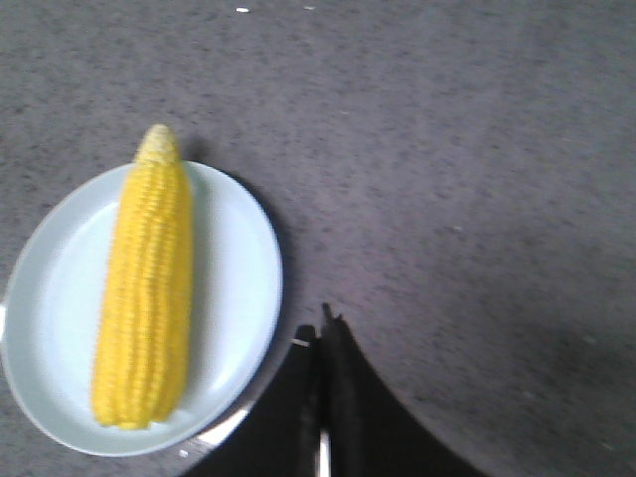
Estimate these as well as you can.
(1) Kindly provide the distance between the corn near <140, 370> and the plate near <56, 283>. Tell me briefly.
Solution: Looks like 113 mm.
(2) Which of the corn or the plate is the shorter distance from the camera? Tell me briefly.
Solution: That would be the corn.
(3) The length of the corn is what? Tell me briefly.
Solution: Around 180 mm, longest side.
